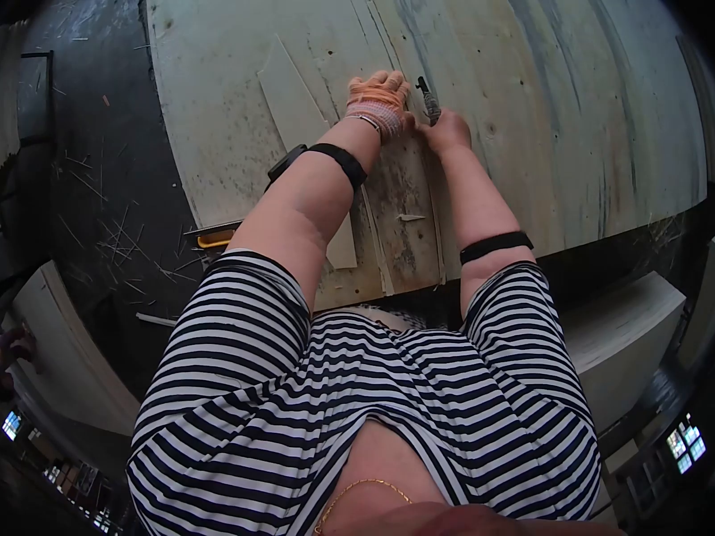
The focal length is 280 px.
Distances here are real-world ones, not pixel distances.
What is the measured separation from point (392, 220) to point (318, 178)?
0.263 meters

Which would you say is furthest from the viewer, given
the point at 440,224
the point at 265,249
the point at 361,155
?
the point at 440,224

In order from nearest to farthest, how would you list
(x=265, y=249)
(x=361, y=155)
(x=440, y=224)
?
(x=265, y=249)
(x=361, y=155)
(x=440, y=224)

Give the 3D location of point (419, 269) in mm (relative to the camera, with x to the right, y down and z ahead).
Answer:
(125, 2, 548)

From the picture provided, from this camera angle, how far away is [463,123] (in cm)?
38.4

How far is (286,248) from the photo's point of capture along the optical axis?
235 millimetres

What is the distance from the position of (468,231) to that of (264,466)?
31.2cm

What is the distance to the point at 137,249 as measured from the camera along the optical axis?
1.219 meters

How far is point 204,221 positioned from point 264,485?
20.73 inches

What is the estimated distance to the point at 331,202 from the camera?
28.2cm

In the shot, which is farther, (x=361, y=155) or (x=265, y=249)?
(x=361, y=155)

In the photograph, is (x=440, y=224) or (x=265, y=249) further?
(x=440, y=224)

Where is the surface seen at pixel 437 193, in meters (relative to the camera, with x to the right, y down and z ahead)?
(0.153, -0.143, 0.498)

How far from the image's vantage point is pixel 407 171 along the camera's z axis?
1.565 feet

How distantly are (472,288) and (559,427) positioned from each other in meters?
0.197

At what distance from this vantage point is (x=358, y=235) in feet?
1.716

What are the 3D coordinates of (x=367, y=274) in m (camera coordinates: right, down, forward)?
(0.020, 0.014, 0.557)

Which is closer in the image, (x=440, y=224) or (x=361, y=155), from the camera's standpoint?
(x=361, y=155)

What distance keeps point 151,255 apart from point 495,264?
1.632 m

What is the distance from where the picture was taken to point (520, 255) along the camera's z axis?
0.893 feet

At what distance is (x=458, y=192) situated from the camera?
340 millimetres

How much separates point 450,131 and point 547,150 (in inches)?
11.26

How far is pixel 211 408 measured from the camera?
12.7 centimetres
